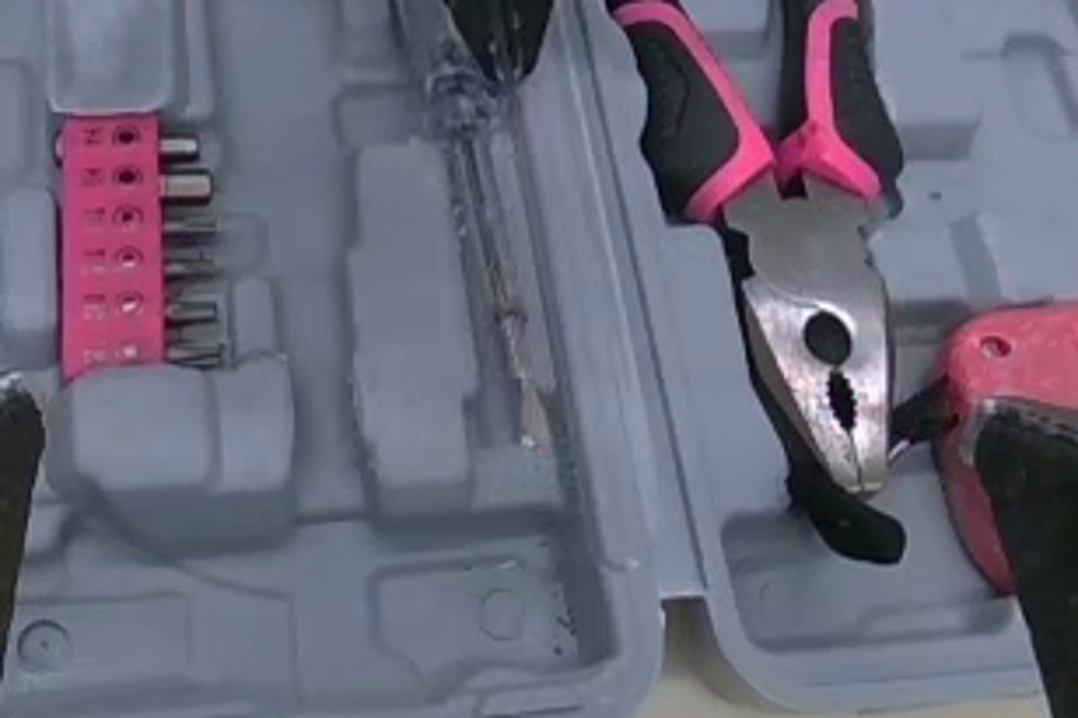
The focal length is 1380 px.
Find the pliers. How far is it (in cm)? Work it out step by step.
Location: (796, 201)
Edges: (660, 192), (894, 133)
Span in the image = sqrt((894 - 660)**2 + (192 - 133)**2) = 241 px
True span ~ 4.6 cm
Distance from the camera = focal length * true span / span in the image = 1380 * 4.6 / 241 = 26.3 cm
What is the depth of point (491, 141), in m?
0.24
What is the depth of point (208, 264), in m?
0.23
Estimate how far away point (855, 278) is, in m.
0.24
